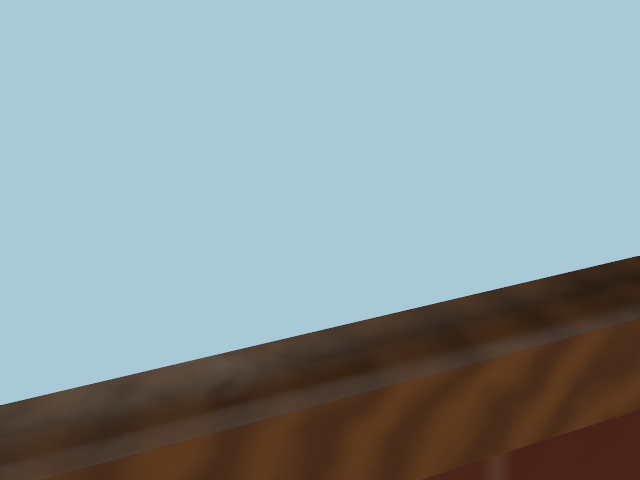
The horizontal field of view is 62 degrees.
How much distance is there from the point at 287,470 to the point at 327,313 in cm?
7.4

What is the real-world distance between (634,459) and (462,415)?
131 millimetres

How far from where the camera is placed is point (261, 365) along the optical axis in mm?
274

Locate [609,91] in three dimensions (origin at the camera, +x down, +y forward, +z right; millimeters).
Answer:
(-75, 269, 147)

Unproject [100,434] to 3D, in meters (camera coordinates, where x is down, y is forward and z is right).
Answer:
(0.086, 0.234, -0.097)

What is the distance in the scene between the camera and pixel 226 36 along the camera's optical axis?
0.211 meters

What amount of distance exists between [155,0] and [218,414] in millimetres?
174

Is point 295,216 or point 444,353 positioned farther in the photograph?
point 444,353

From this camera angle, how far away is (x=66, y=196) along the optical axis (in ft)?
0.691

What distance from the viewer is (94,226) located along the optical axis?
0.712ft

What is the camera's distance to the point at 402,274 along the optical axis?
26.5cm

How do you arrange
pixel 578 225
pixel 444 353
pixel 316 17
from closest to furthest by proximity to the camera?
pixel 316 17
pixel 444 353
pixel 578 225

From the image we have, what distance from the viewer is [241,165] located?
22.7cm

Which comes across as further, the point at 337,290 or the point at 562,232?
the point at 562,232

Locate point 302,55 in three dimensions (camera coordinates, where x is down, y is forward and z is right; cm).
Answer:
(-7.7, 22.1, -0.7)

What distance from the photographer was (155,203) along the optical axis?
0.221 meters

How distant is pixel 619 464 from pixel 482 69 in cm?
24.1

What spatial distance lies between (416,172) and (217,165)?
93mm

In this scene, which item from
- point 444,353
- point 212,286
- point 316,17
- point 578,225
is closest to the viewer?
point 316,17

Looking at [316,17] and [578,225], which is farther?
[578,225]

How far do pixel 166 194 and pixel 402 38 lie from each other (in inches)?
4.80

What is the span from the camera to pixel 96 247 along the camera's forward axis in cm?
21.9

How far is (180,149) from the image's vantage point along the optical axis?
218mm
